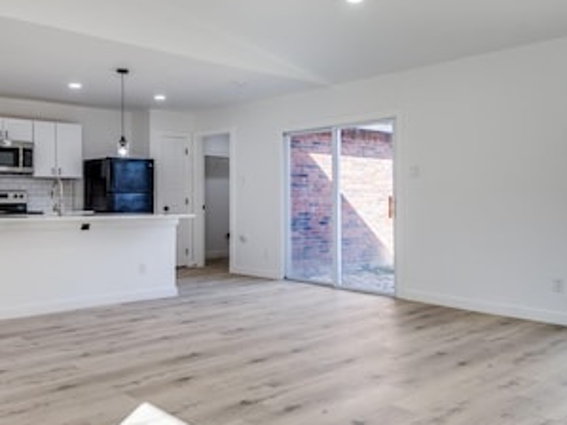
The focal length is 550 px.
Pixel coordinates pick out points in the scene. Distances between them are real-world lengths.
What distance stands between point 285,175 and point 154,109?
7.97 ft

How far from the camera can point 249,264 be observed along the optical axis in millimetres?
8023

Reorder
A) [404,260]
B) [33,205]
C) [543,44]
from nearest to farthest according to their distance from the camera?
[543,44], [404,260], [33,205]

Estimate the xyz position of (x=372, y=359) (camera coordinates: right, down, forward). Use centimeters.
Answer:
(62, 104, 395)

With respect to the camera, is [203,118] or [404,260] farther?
[203,118]

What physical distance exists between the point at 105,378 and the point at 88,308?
224 centimetres

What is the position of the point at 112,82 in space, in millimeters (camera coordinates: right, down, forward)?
(-2054, -1553, 6431)

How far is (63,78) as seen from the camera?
20.2 ft

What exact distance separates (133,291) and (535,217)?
13.5ft

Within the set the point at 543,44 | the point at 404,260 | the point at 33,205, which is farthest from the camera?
the point at 33,205

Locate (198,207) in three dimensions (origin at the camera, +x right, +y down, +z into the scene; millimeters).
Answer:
(-1419, -78, 8901)

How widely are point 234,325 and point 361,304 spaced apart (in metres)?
1.64

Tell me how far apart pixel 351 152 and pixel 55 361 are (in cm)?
445

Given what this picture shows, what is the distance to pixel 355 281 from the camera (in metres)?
6.96

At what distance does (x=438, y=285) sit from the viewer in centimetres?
604

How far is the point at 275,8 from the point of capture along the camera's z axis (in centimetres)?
497

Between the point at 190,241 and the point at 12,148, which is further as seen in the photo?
the point at 190,241

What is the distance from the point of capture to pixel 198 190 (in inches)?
350

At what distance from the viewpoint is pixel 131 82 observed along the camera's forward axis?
255 inches

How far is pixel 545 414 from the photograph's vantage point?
303 centimetres

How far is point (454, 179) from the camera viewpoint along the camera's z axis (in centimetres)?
590

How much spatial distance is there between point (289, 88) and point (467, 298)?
330 centimetres

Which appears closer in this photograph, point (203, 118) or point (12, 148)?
point (12, 148)
